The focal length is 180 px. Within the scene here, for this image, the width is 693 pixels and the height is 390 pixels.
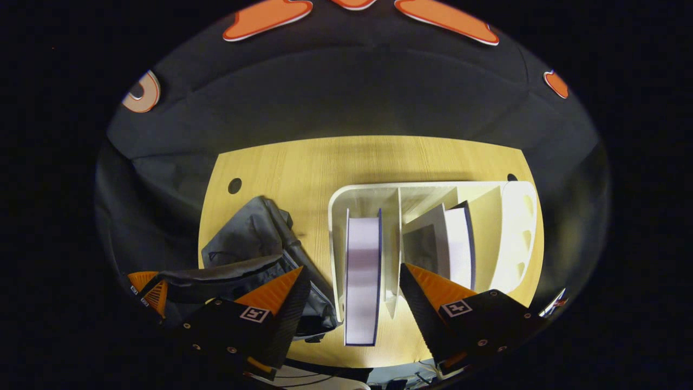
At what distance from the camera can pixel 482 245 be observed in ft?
0.73

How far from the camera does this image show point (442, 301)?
74 millimetres

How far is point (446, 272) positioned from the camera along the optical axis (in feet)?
0.43

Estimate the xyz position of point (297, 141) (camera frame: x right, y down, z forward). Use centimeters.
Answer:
(-15.5, -20.4, 49.1)

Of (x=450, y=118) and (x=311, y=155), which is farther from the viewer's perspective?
(x=311, y=155)

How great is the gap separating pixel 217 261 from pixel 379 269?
39.5cm

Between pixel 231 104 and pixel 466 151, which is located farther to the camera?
pixel 466 151

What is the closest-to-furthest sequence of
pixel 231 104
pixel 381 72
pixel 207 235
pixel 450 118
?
pixel 381 72, pixel 231 104, pixel 450 118, pixel 207 235

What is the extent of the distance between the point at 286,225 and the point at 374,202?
0.22m

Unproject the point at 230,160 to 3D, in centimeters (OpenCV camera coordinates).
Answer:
(-41.2, -15.5, 49.6)

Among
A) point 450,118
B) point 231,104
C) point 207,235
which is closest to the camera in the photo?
point 231,104

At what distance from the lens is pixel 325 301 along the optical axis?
10.80 inches

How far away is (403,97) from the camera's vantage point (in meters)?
0.27

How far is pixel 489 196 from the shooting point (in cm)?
21.4

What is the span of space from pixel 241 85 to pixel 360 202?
337mm

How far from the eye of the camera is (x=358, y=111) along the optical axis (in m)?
0.34

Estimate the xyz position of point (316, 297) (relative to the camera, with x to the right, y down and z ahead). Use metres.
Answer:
(-0.061, 0.215, 0.283)

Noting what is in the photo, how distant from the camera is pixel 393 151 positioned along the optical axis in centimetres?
43.4

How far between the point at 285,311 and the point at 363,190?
0.18 meters

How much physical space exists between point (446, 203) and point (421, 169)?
201mm

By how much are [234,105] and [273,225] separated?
12.65 inches

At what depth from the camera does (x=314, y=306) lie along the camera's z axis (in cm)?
27.7

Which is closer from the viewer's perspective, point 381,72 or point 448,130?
point 381,72
